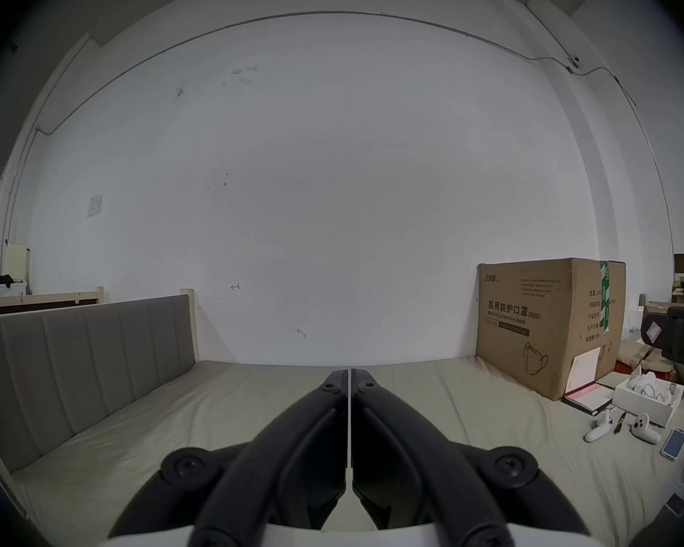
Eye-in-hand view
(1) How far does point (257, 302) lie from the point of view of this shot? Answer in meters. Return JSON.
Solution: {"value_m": 1.079}
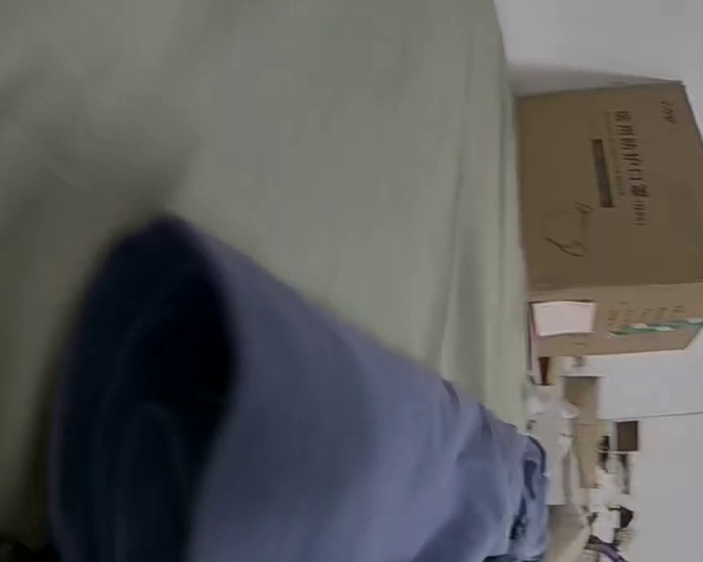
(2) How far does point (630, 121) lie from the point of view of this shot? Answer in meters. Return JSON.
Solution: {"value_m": 1.007}
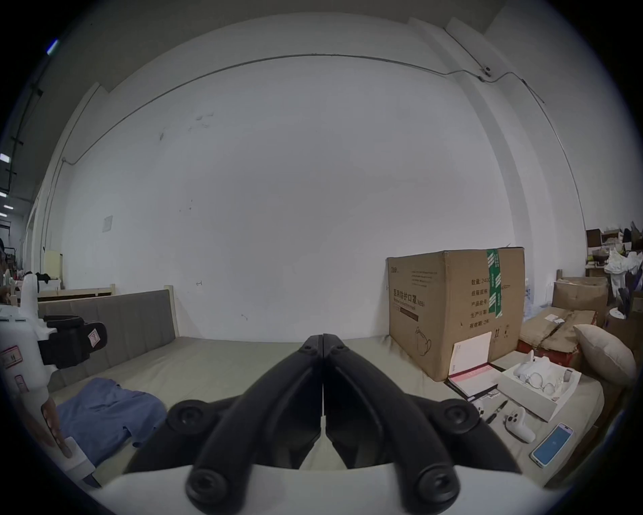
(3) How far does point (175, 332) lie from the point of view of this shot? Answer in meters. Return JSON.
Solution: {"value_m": 1.067}
